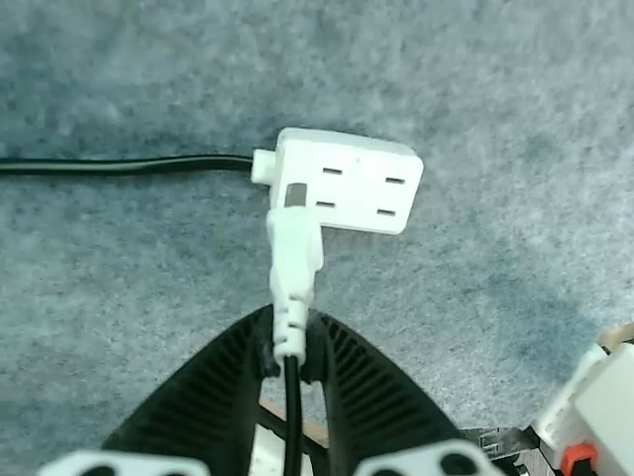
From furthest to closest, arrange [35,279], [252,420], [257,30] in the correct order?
[35,279] > [257,30] > [252,420]

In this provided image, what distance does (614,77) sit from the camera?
160 millimetres

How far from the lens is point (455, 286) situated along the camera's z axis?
197 mm

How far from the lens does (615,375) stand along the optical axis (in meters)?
0.207

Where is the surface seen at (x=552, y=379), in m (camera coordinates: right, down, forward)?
(0.116, 0.073, 0.232)

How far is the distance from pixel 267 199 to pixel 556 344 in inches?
6.31

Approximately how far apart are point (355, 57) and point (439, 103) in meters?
0.034

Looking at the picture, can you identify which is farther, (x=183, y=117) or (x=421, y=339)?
(x=421, y=339)

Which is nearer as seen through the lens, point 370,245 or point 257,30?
point 257,30

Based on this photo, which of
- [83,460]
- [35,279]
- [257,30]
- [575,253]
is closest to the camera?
[83,460]

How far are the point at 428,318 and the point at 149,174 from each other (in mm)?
132

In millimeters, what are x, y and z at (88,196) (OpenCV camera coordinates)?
(-83, -15, 156)

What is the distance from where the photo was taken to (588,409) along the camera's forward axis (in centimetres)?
21.4

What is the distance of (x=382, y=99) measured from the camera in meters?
0.153

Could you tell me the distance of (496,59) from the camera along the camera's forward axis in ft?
0.495

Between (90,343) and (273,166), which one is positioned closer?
(273,166)

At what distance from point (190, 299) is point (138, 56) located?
3.62 inches

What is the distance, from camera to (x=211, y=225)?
16.8 centimetres

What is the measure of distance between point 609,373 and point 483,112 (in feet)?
0.461

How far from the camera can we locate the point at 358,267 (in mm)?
185

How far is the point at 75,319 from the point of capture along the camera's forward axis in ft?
0.588

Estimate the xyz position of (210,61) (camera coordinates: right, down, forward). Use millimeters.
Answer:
(-37, -56, 141)

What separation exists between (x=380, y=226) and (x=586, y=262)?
4.21 inches
